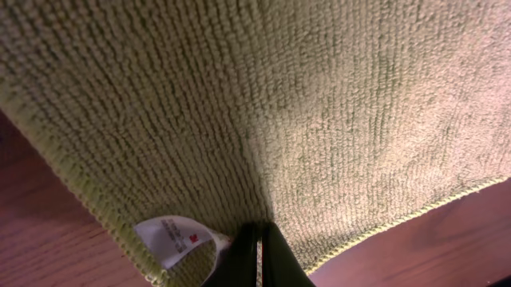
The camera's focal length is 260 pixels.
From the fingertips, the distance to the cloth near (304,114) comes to 2 in.
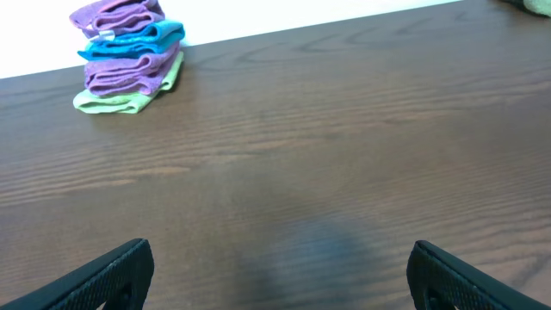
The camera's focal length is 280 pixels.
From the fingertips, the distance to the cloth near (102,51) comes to 17 in.
